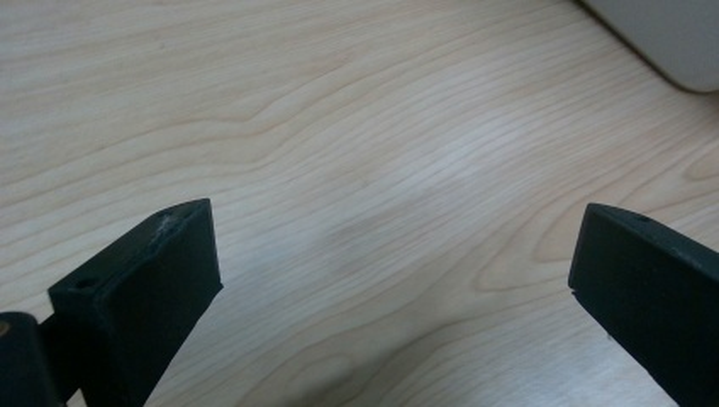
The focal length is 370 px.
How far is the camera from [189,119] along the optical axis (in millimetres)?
176

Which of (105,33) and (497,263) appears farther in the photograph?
(105,33)

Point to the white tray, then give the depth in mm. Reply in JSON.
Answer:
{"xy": [670, 34], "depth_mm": 186}

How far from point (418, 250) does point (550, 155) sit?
81 mm

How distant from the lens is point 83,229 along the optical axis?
148 millimetres

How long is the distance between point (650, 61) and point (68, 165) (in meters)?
0.297

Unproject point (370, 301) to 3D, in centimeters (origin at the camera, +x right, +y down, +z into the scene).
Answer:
(0.4, 3.6, 13.7)

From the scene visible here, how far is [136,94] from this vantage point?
183 mm

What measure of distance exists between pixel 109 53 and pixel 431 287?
20.5cm

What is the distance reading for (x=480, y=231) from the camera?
152 mm

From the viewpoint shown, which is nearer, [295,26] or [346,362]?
[346,362]

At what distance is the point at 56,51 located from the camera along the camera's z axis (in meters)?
0.196

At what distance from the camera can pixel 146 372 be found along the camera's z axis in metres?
0.062

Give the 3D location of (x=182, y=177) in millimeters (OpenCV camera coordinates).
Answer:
(-78, -12, 161)

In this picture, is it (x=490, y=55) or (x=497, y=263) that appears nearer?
(x=497, y=263)

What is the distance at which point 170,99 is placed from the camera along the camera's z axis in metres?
0.182

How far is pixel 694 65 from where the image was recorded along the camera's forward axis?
18.2 centimetres
